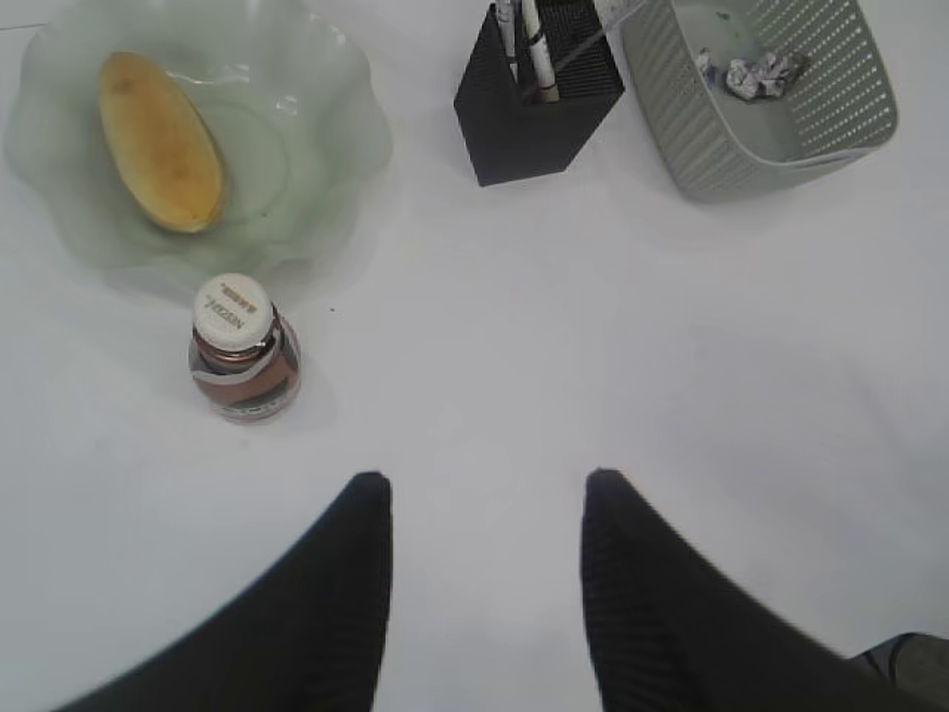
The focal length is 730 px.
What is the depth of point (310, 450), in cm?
46.0
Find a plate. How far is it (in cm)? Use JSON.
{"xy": [278, 85], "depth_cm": 51.0}
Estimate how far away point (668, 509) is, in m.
0.506
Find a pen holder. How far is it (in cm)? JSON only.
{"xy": [519, 137], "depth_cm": 47.8}
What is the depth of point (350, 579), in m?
0.088
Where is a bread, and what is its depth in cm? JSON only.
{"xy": [163, 149], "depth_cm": 42.3}
